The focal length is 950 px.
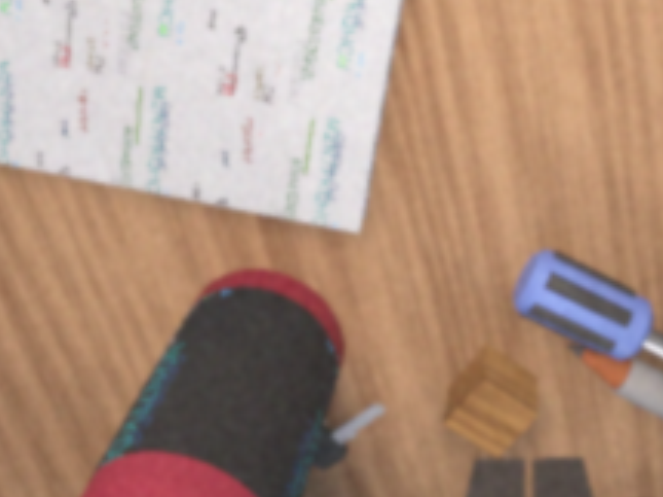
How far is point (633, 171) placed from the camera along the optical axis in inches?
13.09

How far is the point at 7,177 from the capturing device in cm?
38.5

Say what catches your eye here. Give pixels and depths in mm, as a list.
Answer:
- screwdriver (596, 310): 332 mm
- cube (491, 399): 356 mm

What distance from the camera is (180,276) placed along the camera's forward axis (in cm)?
39.0

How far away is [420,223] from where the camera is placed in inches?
14.12

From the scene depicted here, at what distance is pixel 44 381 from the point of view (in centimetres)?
43.0
